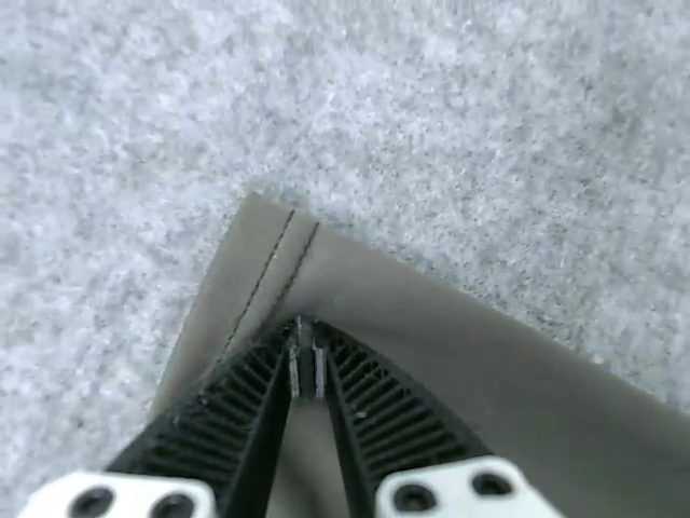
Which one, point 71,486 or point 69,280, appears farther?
point 69,280

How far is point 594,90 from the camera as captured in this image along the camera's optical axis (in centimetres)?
12.6

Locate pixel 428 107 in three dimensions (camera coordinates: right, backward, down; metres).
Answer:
(0.024, -0.123, -0.036)

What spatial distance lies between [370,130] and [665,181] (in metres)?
0.080

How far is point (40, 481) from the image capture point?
127 mm

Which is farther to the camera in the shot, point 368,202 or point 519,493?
point 368,202

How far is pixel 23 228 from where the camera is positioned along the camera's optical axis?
4.68 inches

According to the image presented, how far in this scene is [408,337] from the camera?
12.6 cm

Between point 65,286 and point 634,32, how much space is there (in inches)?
6.16

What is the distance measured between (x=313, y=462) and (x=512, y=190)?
8.7 cm

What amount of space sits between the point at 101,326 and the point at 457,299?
0.090 metres

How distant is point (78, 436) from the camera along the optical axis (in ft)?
0.414

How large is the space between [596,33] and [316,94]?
73 millimetres

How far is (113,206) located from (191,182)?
0.064 feet

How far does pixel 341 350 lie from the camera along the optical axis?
11.0cm

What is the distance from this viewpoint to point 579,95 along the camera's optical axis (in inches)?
4.95

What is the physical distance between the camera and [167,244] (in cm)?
12.1

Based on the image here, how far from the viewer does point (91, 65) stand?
0.115 meters

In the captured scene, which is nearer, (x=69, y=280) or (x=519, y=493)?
(x=519, y=493)

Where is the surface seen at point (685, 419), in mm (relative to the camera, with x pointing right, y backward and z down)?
(96, -133, 45)

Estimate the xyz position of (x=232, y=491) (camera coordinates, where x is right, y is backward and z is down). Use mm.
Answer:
(-15, -74, 36)
